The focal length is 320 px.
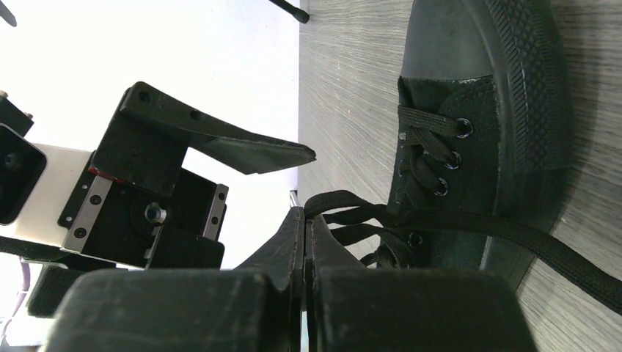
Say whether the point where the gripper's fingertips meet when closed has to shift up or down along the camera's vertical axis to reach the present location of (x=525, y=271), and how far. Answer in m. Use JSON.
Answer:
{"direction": "down", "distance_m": 0.030}

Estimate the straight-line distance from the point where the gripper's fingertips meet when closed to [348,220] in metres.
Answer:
0.02

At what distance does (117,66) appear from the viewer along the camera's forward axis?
2.024ft

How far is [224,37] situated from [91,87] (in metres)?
0.28

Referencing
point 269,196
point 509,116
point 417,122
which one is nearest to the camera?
point 509,116

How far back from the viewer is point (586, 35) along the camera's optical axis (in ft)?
0.40

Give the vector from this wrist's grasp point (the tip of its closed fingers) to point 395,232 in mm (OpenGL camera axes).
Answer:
(48, -13, -23)

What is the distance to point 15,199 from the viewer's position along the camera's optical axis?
163 millimetres

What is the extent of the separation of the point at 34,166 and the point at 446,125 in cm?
21.1

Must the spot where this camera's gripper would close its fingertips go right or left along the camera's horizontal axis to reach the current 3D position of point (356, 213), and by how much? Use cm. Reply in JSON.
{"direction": "right", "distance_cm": 2.4}

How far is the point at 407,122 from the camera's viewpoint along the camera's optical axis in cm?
16.6

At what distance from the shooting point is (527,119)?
0.12 m

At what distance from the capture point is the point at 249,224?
0.86 metres

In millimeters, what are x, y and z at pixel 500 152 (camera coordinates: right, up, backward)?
(76, 10, -128)

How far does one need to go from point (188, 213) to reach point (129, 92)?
8.9cm

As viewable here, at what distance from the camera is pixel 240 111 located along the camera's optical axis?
713 millimetres

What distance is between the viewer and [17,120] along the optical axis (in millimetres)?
160

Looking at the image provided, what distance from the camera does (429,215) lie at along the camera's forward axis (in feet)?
0.49

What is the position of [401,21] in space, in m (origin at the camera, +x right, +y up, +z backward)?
(0.071, 0.124, -0.251)

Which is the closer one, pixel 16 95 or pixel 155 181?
pixel 155 181

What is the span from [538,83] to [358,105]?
24.1 cm

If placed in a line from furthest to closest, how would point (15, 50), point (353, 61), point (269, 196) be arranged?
point (269, 196) → point (15, 50) → point (353, 61)

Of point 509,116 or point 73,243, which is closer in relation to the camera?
point 509,116

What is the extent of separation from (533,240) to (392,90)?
17.9 cm

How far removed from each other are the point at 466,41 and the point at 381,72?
17.1cm

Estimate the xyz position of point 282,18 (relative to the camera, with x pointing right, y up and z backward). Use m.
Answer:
(-0.063, 0.324, -0.645)

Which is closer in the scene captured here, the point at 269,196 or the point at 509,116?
the point at 509,116
